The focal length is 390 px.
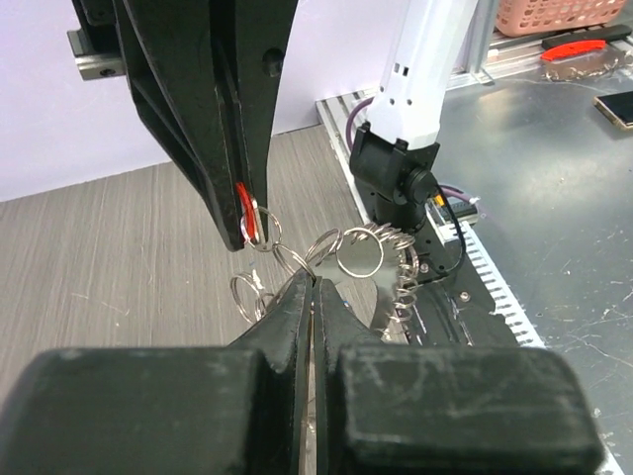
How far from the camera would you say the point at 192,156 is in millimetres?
152

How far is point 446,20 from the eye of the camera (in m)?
0.311

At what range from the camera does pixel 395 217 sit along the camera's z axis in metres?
0.467

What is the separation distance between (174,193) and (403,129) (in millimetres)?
393

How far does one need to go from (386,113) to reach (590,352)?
0.314 m

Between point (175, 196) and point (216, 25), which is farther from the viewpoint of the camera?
point (175, 196)

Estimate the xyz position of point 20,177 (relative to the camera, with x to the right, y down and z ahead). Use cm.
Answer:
(-52.7, -11.0, 68.1)

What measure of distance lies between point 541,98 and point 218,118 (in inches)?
26.64

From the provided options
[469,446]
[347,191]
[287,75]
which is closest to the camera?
[469,446]

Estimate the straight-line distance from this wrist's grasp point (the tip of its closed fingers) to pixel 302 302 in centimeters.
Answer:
3.8

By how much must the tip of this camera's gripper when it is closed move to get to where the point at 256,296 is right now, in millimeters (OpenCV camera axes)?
(-70, 52, 318)

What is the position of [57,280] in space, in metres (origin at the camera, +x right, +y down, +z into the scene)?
(-0.358, 0.057, 0.531)

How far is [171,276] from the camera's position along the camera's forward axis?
512 millimetres

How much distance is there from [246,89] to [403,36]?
0.864 ft

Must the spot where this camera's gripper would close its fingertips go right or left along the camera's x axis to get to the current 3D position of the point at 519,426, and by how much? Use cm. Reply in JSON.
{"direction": "right", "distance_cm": 1.8}

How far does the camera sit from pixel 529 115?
61.5 cm

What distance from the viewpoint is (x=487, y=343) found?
403 mm

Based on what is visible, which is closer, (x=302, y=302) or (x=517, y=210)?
(x=302, y=302)

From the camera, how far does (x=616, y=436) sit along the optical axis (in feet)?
1.112

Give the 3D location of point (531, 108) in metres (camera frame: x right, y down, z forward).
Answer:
(0.349, -0.213, 0.624)

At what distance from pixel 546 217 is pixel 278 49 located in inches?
18.82

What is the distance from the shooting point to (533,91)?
650 millimetres

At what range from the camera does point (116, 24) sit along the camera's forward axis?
0.430ft

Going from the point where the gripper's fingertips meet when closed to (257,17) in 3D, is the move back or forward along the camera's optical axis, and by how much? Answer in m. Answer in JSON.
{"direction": "back", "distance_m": 0.036}

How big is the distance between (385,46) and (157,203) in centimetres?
46.2

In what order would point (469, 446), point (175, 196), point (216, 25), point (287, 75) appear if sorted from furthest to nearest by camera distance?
point (287, 75) → point (175, 196) → point (216, 25) → point (469, 446)

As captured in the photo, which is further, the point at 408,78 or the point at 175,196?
the point at 175,196
